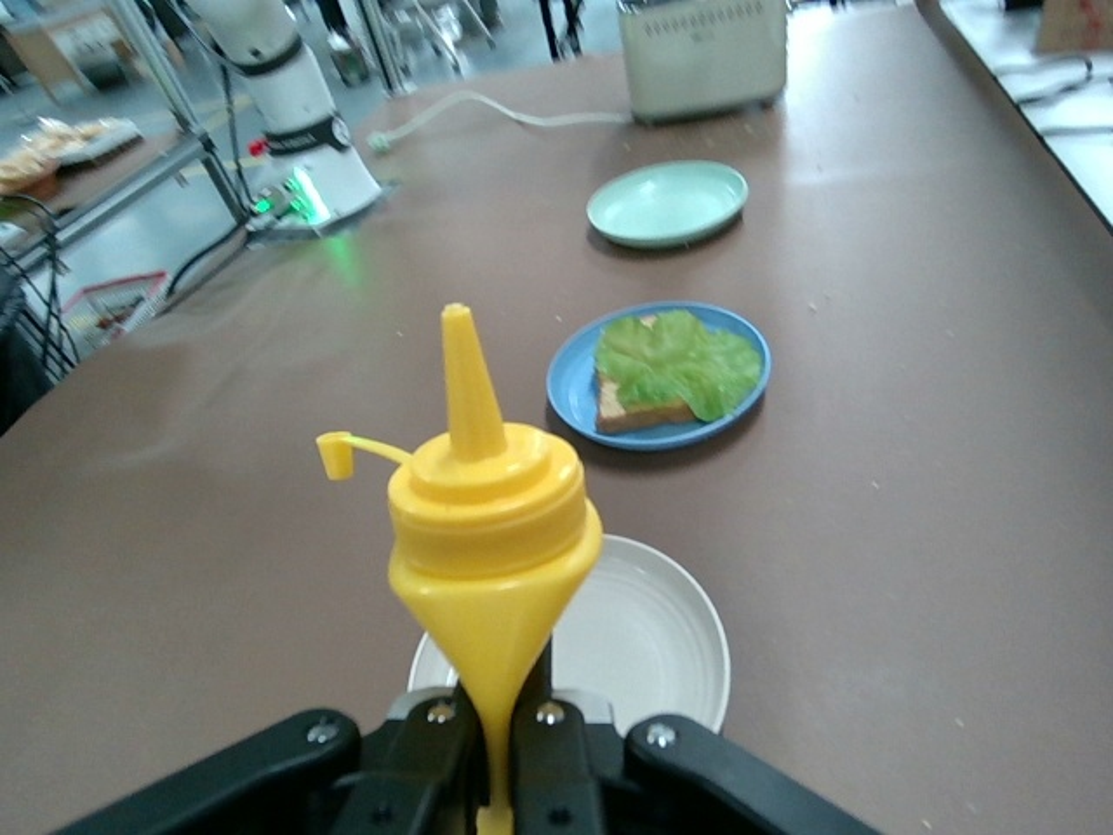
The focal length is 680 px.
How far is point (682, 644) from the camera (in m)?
0.414
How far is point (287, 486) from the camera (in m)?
0.624
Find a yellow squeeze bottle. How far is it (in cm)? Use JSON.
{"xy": [493, 514], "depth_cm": 11.6}
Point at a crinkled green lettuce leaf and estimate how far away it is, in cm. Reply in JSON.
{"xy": [670, 360], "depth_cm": 57.8}
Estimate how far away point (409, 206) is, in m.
1.076
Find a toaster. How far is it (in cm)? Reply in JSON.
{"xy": [701, 56], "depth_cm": 103.0}
